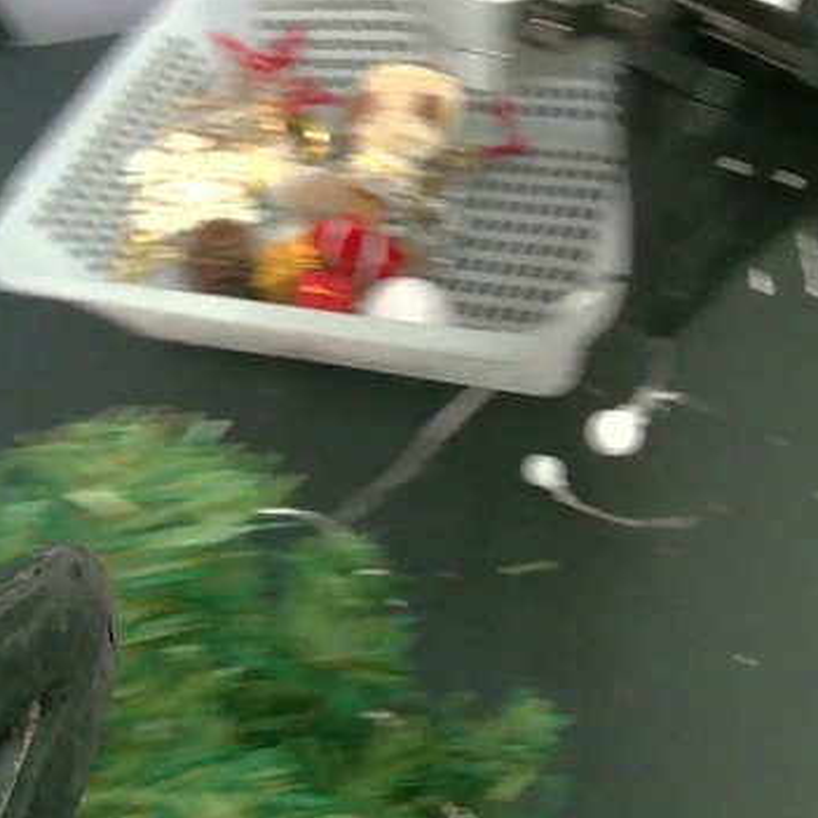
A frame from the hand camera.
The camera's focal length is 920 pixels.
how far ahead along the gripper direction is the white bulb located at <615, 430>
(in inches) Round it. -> 13 in
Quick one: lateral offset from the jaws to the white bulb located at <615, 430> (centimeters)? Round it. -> Right: 3 cm
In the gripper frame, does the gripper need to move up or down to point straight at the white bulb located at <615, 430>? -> Down
